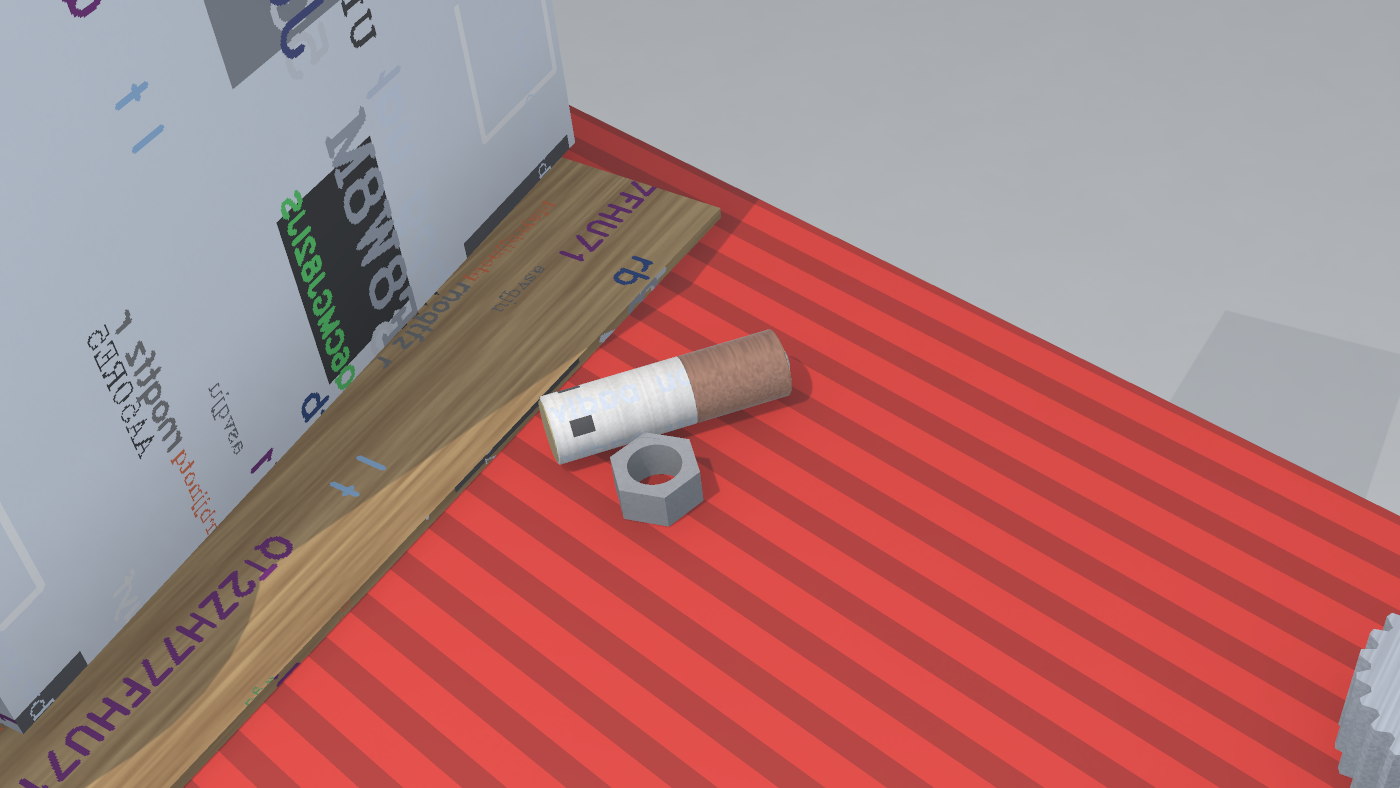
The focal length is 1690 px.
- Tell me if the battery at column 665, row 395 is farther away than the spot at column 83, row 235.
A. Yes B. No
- A
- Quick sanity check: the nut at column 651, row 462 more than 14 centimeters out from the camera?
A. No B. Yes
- B
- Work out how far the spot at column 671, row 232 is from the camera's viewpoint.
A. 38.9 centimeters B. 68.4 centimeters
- A
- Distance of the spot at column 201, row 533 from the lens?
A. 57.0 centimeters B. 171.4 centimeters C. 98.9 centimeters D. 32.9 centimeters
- D
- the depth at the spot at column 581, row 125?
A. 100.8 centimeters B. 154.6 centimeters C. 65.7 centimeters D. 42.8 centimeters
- D
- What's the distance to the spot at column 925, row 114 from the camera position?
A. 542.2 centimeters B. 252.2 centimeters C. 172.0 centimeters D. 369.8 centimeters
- C
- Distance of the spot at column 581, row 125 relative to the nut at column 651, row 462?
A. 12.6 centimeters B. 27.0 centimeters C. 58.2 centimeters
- A
